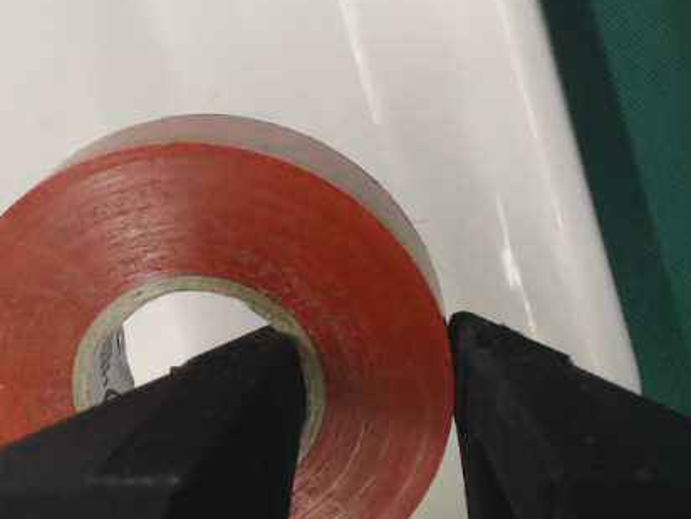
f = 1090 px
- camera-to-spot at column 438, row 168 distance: 0.239 meters
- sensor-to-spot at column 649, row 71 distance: 0.272 meters
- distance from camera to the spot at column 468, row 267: 0.240 meters
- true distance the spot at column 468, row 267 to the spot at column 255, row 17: 0.072 meters
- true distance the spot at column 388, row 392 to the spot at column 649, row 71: 0.153 meters
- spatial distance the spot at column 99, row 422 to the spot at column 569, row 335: 0.141 meters
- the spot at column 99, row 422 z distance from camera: 0.099 meters
